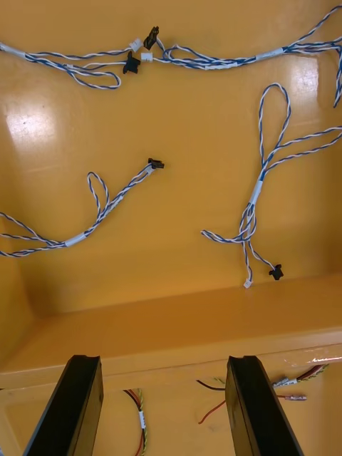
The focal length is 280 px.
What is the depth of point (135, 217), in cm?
23.7
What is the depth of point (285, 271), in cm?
25.0
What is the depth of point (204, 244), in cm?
24.4
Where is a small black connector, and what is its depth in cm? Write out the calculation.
Location: (152, 37)
Edges: (145, 48), (158, 28)
Apparent span = sqrt((158 - 145)^2 + (48 - 28)^2) = 24 px
Actual span: about 1.5 cm
Distance from the camera = focal length * actual span / apparent span = 280 * 1.5 / 24 = 17.5 cm
